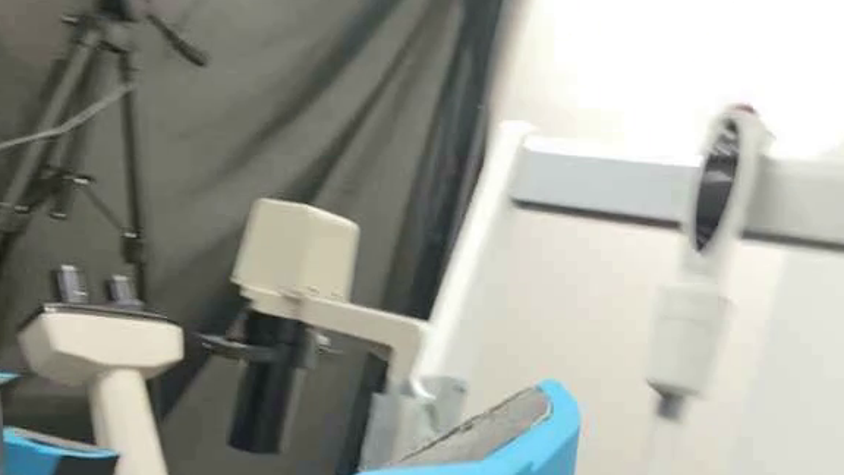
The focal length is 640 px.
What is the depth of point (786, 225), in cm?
34.3
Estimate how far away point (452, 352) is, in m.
0.41
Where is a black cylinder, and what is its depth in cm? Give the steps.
Position in the image: (265, 386)
Edge pixels: (258, 453), (277, 318)
Apparent span = √((277 − 258)² + (453 − 318)²) = 136 px
Physical span ≈ 11.2 cm
Depth = focal length × physical span ÷ apparent span = 640 × 11.2 ÷ 136 = 52.7 cm
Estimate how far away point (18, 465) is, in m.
0.45
